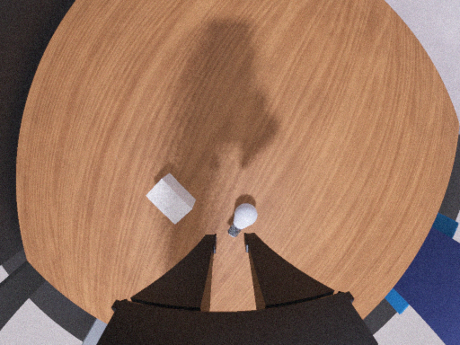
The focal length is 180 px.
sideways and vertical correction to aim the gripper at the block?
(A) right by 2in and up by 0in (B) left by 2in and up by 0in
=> (B) left by 2in and up by 0in
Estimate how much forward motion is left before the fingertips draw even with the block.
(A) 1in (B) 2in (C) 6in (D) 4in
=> (B) 2in
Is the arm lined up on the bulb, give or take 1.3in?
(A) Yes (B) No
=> (A) Yes
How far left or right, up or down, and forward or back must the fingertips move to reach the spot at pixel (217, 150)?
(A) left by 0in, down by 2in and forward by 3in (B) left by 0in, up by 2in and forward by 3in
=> (B) left by 0in, up by 2in and forward by 3in
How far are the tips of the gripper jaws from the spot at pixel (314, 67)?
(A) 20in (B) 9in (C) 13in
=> (B) 9in
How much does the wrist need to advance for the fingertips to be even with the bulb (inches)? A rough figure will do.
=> 2in
